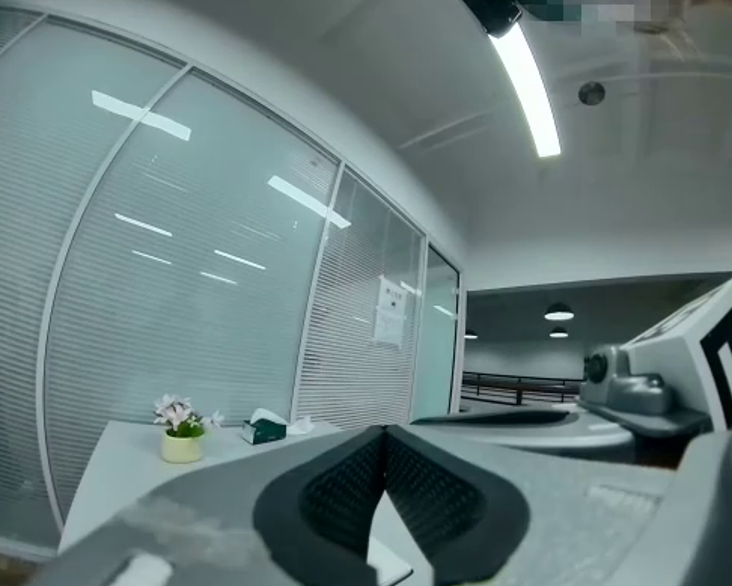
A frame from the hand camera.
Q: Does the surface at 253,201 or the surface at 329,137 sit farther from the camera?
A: the surface at 329,137
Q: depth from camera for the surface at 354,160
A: 154.2cm
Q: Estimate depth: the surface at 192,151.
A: 78.9cm
